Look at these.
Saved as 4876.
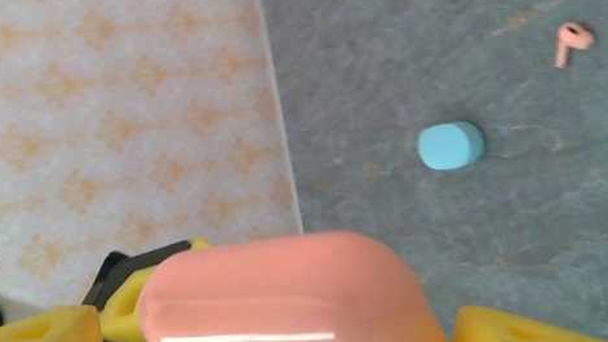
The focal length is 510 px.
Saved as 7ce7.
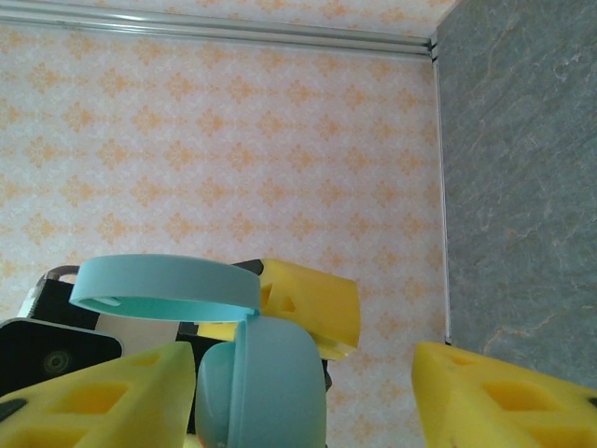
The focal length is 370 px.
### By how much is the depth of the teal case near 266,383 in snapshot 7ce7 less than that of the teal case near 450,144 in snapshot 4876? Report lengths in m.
0.379 meters

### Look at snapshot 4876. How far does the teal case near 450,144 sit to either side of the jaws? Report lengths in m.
0.154 meters right

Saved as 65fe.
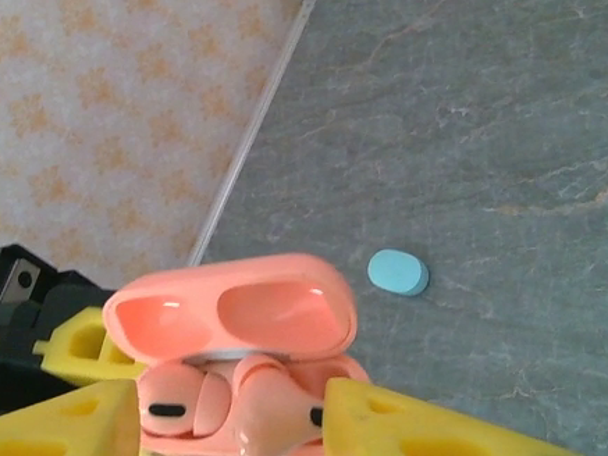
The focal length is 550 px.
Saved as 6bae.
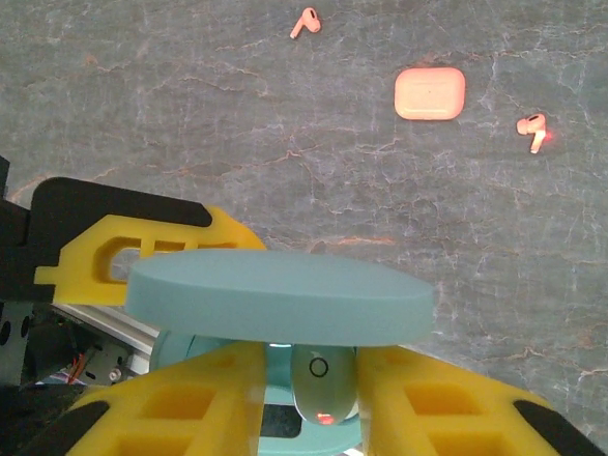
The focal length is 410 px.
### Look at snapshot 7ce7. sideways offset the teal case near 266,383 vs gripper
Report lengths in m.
0.007 meters left

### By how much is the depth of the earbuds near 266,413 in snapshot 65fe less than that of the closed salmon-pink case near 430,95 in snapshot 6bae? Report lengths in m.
0.247 meters

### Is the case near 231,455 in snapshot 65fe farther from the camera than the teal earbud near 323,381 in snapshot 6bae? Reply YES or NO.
YES

